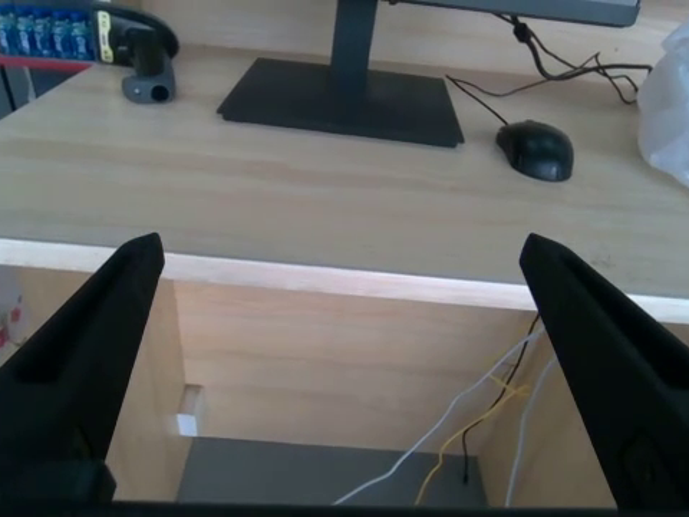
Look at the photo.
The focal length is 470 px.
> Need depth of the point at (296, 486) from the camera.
Approximately 110.4 centimetres
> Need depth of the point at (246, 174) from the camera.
Approximately 34.8 centimetres
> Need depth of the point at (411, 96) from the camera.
Approximately 51.1 centimetres
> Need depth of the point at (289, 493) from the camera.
Approximately 109.0 centimetres
